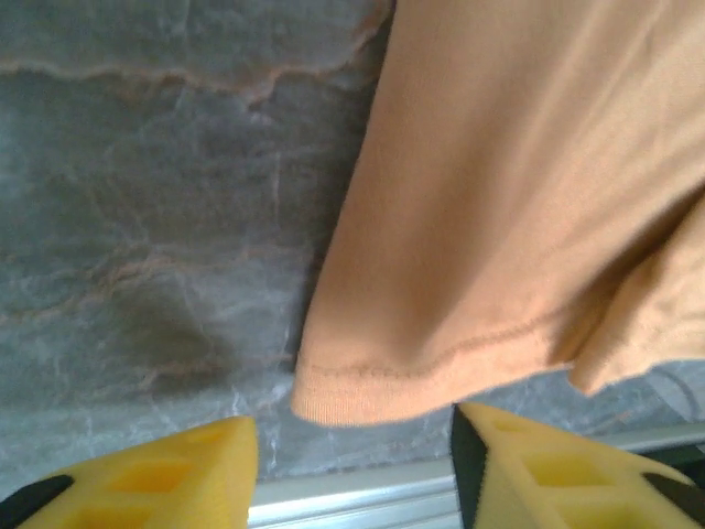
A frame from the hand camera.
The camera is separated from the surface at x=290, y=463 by 0.138 meters.
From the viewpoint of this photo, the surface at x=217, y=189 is 0.071 meters away.
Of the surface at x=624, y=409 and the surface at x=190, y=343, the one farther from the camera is the surface at x=624, y=409.
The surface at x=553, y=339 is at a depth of 0.127 meters.
